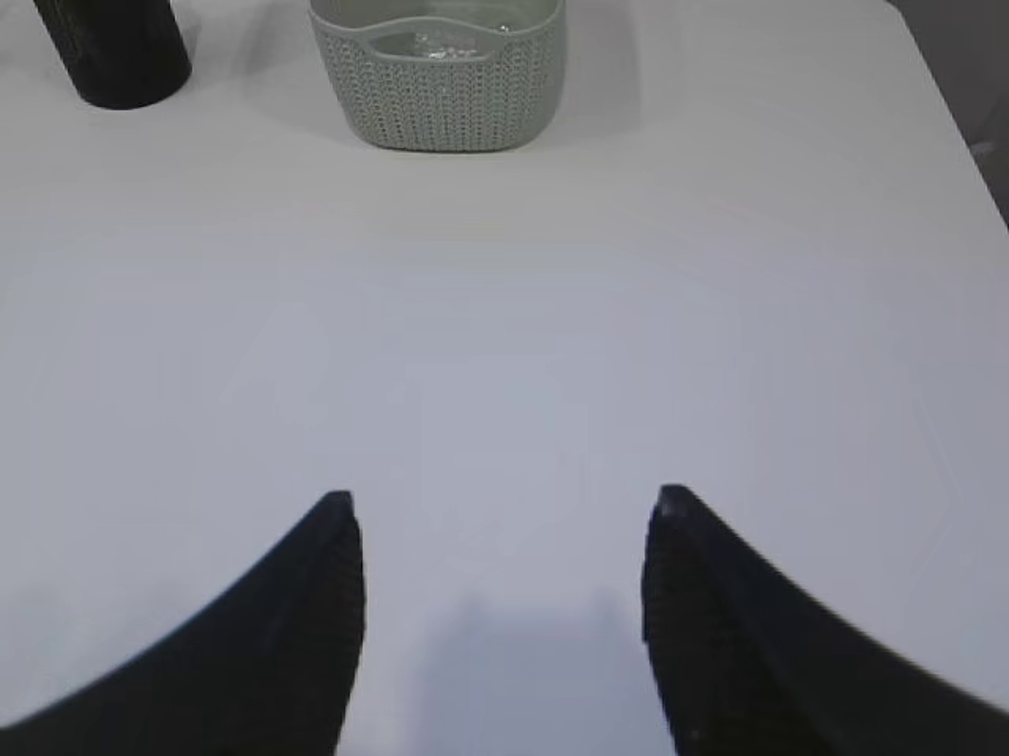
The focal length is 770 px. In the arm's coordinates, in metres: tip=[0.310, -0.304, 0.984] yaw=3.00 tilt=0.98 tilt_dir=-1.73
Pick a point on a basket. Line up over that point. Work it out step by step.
Basket: pixel (429, 74)
Spot straight below the gripper: (477, 705)
Offset right in the image ~ -0.029 m
Offset up in the image ~ 0.332 m
Image right, in the arm's axes = (cos(yaw), sin(yaw)) = (cos(3.00), sin(3.00)) = (-0.990, 0.141)
Image up, in the arm's axes = (-sin(yaw), cos(yaw)) = (-0.141, -0.990)
Move = offset right * image right + offset up * image up = -0.029 * (-0.990, 0.141) + 0.332 * (-0.141, -0.990) = (-0.018, -0.333) m
Target = tip + move = (0.310, -0.304) + (-0.018, -0.333) = (0.292, -0.637) m
Length of the move = sqrt((-0.018)**2 + (-0.333)**2) = 0.333 m
Lined up already (within 0.02 m)? 0.333 >= 0.02, so no
